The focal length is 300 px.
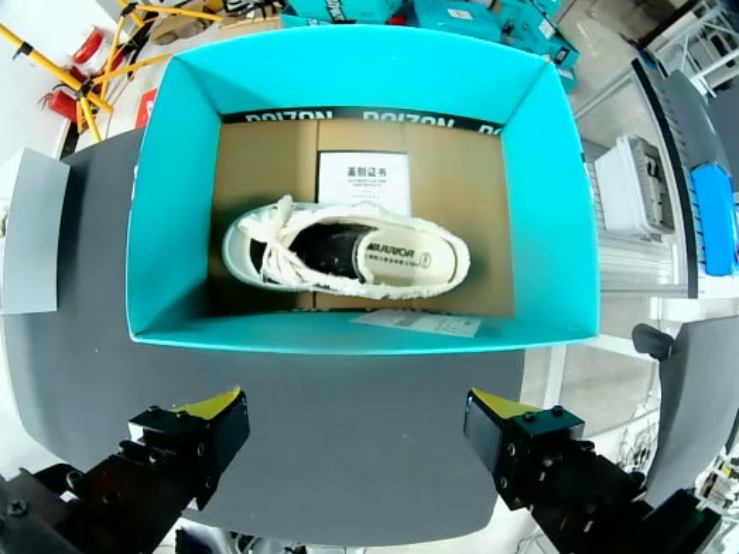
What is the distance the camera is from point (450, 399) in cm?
34.5

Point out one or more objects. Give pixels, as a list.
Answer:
- teal shoebox (358,329)

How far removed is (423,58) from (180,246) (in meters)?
0.319

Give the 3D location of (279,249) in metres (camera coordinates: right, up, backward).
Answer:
(-0.081, 0.025, -0.261)

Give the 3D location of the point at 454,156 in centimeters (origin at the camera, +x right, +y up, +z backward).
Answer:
(11.1, 15.8, -35.7)

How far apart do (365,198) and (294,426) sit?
0.298m

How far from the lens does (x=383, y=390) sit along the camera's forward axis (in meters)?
0.342

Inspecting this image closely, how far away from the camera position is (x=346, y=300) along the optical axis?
344 mm

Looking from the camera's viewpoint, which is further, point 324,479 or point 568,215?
point 324,479

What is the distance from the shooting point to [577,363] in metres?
1.030

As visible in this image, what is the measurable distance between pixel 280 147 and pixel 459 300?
0.971ft

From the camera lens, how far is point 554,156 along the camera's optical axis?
251mm

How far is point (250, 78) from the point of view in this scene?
0.261 meters

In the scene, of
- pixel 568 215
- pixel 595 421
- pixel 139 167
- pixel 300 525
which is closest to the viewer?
pixel 139 167

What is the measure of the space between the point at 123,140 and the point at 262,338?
0.464m

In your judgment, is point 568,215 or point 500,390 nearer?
point 568,215

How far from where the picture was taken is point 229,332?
22.6cm

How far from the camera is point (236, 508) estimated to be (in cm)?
32.5
